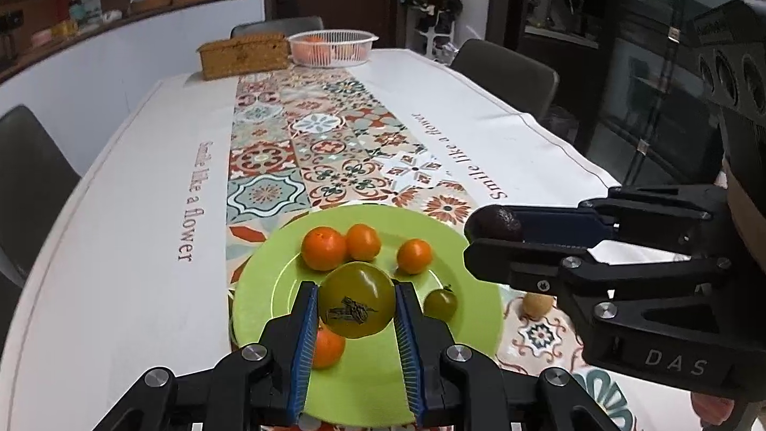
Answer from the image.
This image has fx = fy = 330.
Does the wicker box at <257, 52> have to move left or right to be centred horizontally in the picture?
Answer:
right
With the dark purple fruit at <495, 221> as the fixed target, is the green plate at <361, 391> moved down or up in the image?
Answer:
up
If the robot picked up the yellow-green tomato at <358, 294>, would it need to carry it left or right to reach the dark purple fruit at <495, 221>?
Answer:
right
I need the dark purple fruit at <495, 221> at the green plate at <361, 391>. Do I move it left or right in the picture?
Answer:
left
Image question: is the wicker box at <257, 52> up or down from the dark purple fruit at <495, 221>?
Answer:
up
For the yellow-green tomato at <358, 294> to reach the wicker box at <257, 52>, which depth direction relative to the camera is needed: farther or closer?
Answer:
farther
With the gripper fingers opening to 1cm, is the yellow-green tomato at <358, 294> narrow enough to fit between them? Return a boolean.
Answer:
false
